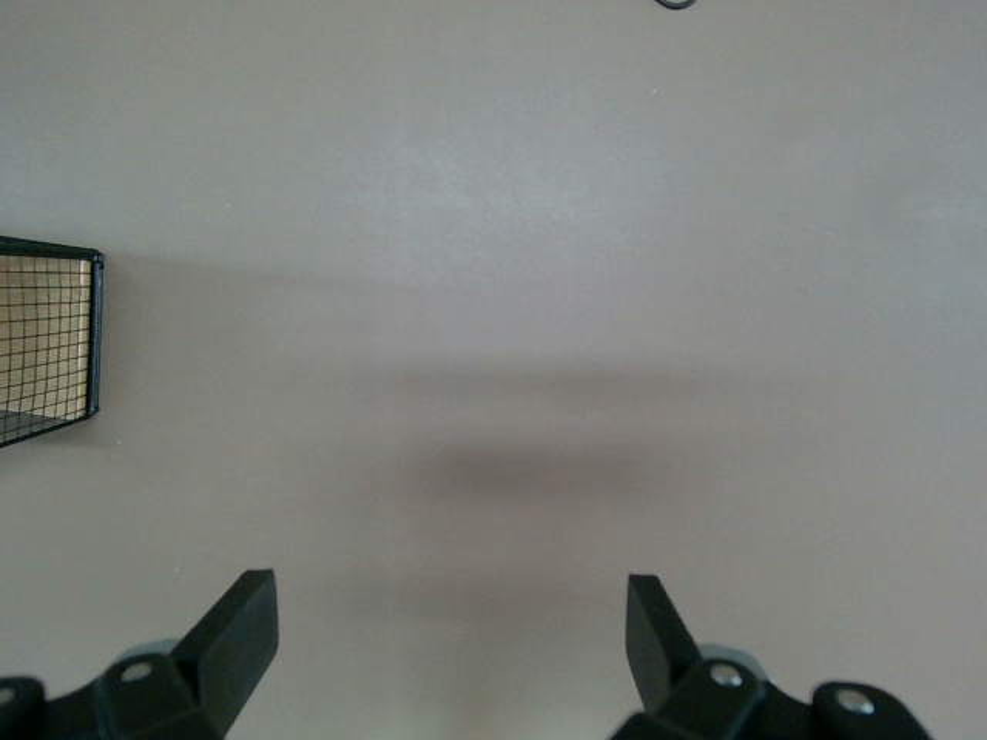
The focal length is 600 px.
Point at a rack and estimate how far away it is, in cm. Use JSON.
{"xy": [47, 339], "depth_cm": 52.4}
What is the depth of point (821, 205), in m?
0.523
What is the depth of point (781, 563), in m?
0.577
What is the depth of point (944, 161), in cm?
51.5
